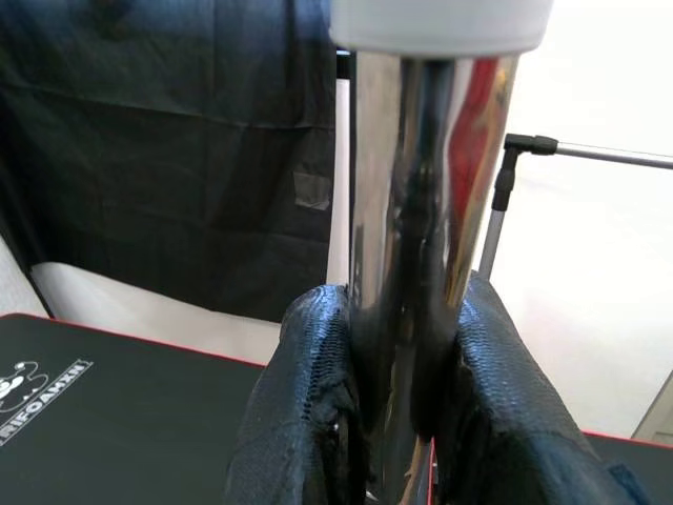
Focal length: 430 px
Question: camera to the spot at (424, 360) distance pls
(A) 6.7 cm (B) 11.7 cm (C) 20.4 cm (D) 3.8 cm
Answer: A

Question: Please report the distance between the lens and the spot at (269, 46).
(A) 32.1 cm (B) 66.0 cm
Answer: B

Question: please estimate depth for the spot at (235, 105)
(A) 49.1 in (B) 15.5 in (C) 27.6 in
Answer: C

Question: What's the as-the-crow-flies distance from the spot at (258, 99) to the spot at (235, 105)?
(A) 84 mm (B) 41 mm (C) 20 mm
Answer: B

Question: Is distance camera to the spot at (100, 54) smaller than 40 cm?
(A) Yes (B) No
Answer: B

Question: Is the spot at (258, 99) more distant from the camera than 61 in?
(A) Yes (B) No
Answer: B

